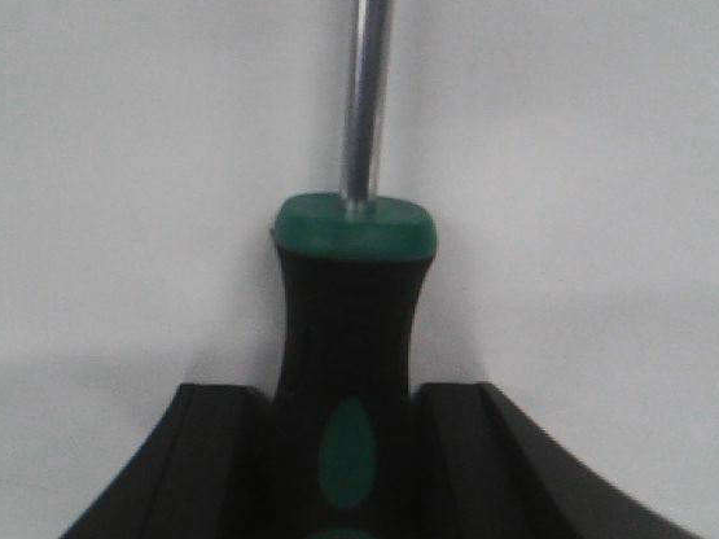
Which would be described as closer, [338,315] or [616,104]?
[338,315]

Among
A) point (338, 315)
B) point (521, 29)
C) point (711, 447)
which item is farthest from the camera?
point (711, 447)

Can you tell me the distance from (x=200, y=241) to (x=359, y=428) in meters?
0.046

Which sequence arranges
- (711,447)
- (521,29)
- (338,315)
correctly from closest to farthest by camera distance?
(338,315) < (521,29) < (711,447)

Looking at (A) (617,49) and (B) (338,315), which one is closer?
(B) (338,315)

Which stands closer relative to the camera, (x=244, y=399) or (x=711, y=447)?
(x=244, y=399)

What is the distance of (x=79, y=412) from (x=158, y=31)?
7.4 cm

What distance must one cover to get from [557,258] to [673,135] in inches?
1.19

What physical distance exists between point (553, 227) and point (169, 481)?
0.271 ft

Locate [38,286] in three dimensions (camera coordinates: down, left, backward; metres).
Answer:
(0.003, 0.060, -0.119)

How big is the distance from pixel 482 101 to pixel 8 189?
8.6cm

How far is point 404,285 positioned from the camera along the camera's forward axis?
96mm

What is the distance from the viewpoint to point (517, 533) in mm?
83

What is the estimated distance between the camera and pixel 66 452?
0.129 meters

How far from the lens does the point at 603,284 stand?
0.417 ft

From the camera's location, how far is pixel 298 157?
113 mm

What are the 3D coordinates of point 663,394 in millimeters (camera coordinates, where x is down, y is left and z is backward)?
(25, -61, -134)

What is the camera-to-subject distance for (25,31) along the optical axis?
0.345ft

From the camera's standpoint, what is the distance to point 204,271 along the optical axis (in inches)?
4.67

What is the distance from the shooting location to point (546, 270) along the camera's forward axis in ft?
0.414

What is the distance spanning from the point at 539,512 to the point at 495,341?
5.1 cm

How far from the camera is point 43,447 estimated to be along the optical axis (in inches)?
5.07

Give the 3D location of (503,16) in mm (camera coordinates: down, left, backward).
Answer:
(-44, -25, -113)
